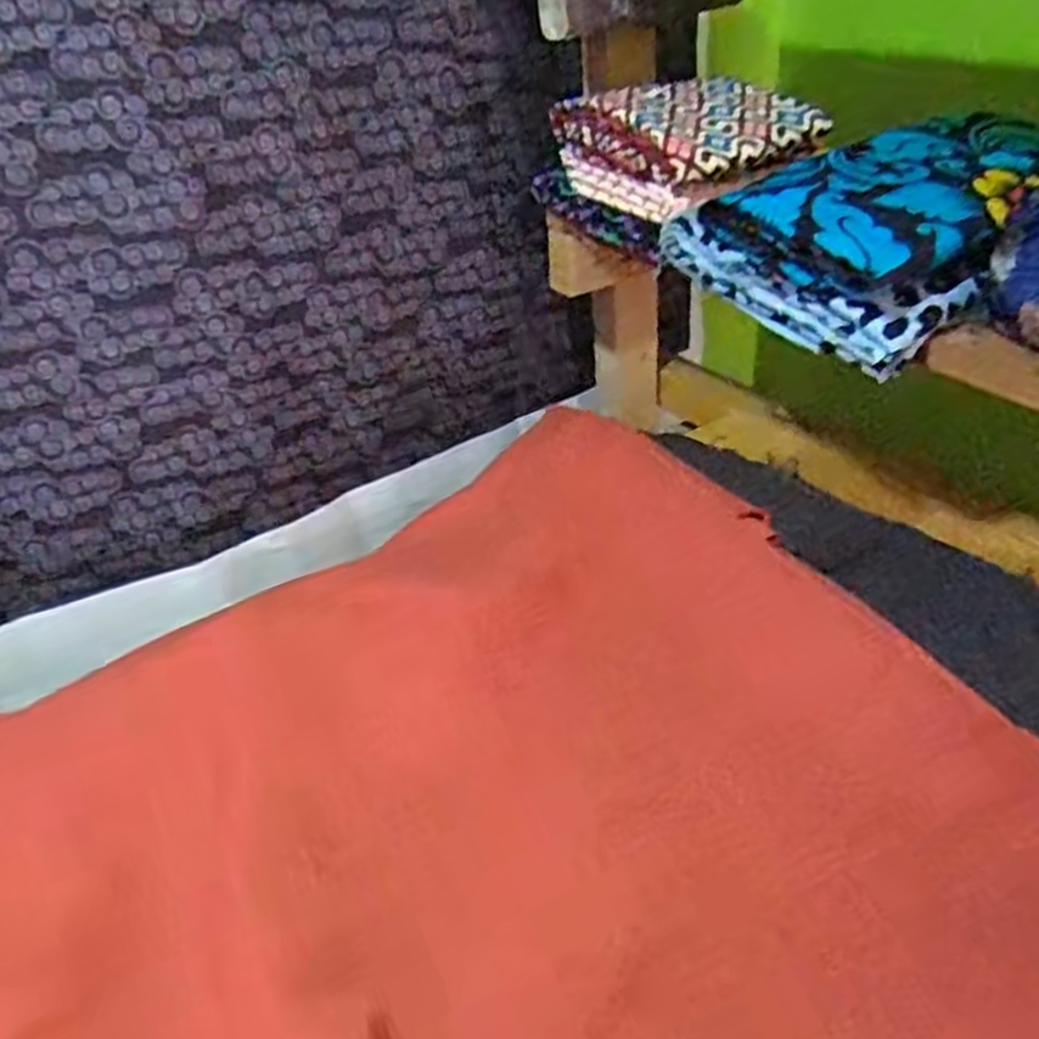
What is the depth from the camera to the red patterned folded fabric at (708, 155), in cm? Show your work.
Opposite edges: (564, 171), (827, 114)
Actual span across the view ≈ 22.0 cm
Span in the image = √((827 − 564)² + (171 − 114)²) = 269 px
Focal length ≈ 900 px
Depth = focal length × actual span ÷ span in the image = 900 × 22.0 ÷ 269 = 73.6 cm
